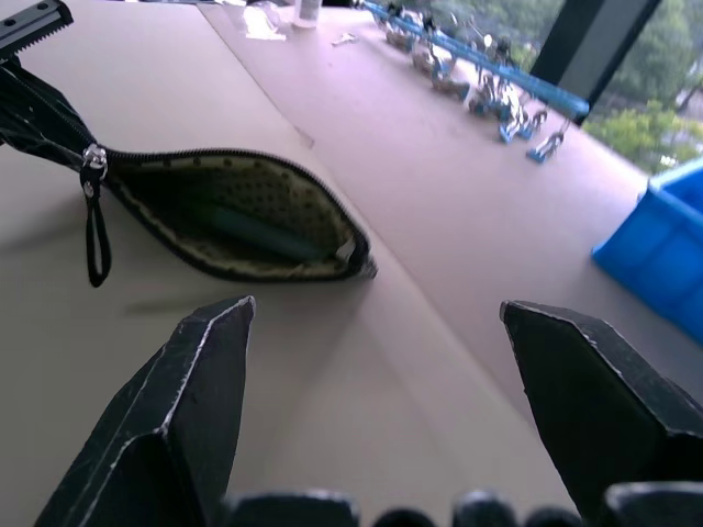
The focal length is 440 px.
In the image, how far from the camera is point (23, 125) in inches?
9.01

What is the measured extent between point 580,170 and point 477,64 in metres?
0.166

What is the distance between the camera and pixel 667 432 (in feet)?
0.186

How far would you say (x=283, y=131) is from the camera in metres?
0.388

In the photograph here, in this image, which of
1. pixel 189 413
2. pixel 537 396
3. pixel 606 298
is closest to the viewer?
pixel 189 413

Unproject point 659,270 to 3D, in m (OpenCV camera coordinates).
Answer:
(0.227, 0.006, 0.310)

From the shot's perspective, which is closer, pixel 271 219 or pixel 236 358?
pixel 236 358

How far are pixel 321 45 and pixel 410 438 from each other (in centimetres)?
50.9

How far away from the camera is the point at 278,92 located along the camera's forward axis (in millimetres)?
438

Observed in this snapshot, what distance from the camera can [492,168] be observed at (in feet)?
1.423

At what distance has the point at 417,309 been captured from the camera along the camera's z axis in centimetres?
26.9

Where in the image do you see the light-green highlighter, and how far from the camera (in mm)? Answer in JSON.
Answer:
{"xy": [254, 233], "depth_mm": 254}

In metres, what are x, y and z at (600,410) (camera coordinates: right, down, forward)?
(0.040, 0.023, 0.067)

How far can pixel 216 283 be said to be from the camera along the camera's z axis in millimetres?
252

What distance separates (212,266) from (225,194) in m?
0.042

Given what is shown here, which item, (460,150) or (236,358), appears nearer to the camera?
(236,358)

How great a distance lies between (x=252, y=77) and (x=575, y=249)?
35.4 centimetres

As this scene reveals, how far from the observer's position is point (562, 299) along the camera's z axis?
0.315 m
